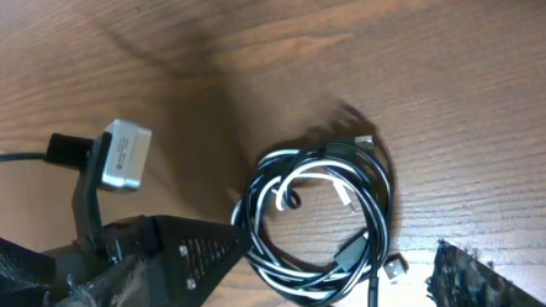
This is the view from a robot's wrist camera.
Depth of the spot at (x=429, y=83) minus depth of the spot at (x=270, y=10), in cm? -5.2
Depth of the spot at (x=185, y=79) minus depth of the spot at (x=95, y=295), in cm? 28.1
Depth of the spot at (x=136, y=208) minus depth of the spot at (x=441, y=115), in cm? 14.4
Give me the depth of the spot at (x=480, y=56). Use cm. 24.1
